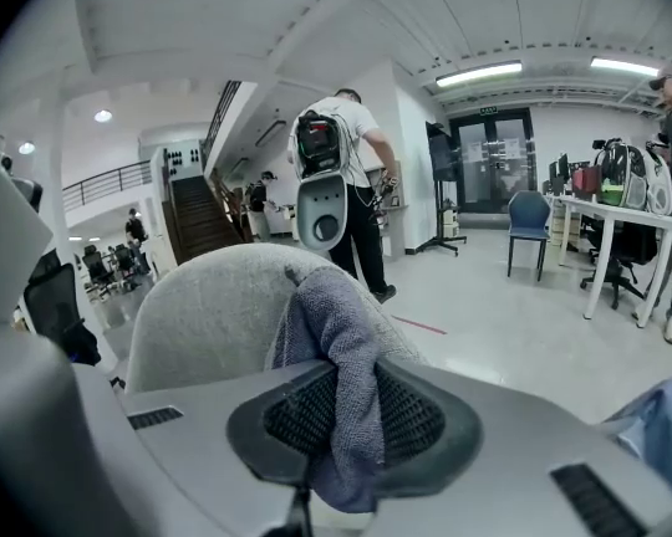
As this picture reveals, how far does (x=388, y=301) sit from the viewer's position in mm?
1594

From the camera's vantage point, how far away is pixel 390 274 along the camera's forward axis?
2.142 m

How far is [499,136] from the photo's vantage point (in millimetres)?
2734

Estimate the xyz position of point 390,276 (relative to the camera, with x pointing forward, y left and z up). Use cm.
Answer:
(208.0, -61.5, -9.4)

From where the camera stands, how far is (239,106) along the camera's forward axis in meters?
2.367

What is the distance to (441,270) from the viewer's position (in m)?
1.956

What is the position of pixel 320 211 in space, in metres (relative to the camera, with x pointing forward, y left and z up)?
(1.137, 0.099, 0.349)

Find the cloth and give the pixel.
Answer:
[335,342]

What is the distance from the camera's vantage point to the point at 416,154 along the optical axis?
2.373m

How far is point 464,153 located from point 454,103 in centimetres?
122.1

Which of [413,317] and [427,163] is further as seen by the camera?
[427,163]

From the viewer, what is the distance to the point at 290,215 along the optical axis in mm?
3809

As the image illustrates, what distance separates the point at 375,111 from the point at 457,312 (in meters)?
2.845

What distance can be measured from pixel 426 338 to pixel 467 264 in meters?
1.422

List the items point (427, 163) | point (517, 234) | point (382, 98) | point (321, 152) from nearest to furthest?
point (321, 152)
point (517, 234)
point (382, 98)
point (427, 163)

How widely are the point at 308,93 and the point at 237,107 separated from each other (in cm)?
124.6

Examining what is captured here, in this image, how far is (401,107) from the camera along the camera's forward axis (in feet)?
6.535

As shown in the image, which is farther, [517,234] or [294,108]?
[294,108]
